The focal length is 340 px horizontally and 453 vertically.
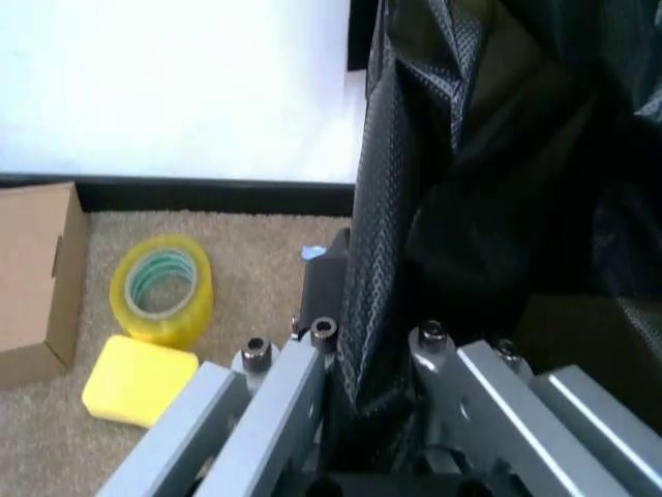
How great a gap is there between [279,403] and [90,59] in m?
0.478

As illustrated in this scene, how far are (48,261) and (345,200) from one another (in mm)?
418

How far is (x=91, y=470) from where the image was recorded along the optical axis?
1.115 feet

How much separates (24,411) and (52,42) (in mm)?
313

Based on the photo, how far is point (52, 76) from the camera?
40.8cm

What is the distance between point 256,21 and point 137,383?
34.4 cm

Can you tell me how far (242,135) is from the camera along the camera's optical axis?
49.0 cm

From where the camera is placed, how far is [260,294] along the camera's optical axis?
1.601ft

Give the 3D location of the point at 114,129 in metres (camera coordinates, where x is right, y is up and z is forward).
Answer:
(-0.299, 0.126, 0.460)

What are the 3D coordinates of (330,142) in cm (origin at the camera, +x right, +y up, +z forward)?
(0.1, 12.4, 51.4)

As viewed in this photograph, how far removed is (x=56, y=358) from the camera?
0.377 metres

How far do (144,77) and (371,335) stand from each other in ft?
1.498

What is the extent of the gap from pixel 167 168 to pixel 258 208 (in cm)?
14.6

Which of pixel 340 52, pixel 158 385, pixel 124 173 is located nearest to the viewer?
pixel 158 385

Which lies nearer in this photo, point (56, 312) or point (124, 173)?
point (56, 312)

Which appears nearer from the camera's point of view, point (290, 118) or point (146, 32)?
point (146, 32)

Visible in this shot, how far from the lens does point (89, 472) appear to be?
338 millimetres

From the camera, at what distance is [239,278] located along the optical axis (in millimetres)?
502

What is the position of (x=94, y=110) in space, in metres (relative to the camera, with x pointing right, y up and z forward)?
(-0.313, 0.140, 0.441)

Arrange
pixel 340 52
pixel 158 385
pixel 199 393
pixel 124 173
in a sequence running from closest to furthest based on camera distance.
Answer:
pixel 199 393
pixel 158 385
pixel 340 52
pixel 124 173

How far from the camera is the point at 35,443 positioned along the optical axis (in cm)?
34.6

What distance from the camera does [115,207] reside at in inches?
21.04

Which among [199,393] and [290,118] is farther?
[290,118]
